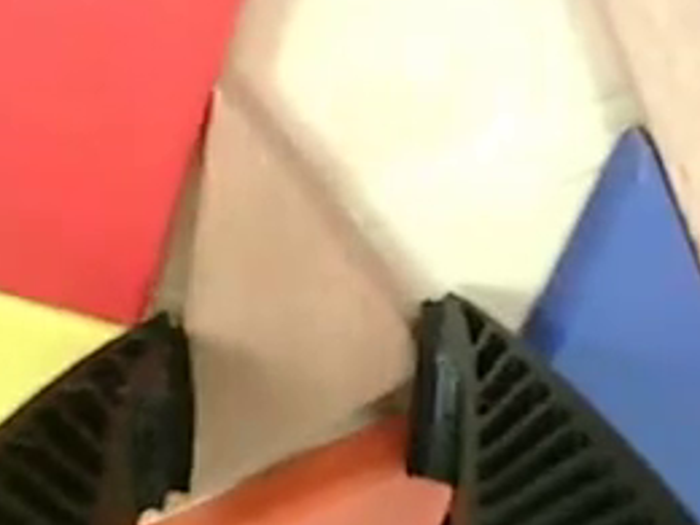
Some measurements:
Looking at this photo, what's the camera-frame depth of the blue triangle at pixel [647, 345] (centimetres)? ~13.3 centimeters
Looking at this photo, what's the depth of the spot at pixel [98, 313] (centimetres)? ~13.3 centimeters
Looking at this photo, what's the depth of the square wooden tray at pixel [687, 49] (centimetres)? ~11.7 centimeters
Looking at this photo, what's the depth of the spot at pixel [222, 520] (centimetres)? ~14.3 centimeters
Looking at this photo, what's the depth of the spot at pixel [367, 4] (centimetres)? ~11.8 centimeters
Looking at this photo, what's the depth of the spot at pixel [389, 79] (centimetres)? ~12.2 centimeters
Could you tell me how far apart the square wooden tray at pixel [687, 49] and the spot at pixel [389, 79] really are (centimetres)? ~2.9 centimeters
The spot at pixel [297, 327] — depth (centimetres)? ~13.3 centimeters
